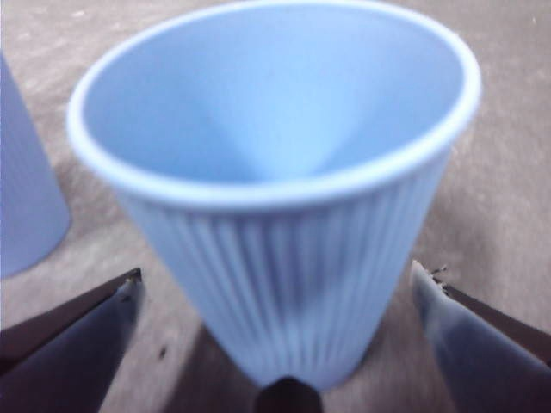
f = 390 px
whether the surface at [304, 372] is farther from the viewer than the cup at pixel [275, 173]
=> No
whether the surface at [226, 313] is farther from the viewer than the surface at [497, 71]
=> No
whether the surface at [198, 209] is farther from the viewer than the surface at [202, 164]
=> No
How far away does the surface at [386, 83] sit from the point where this was shot in cm?
=> 11
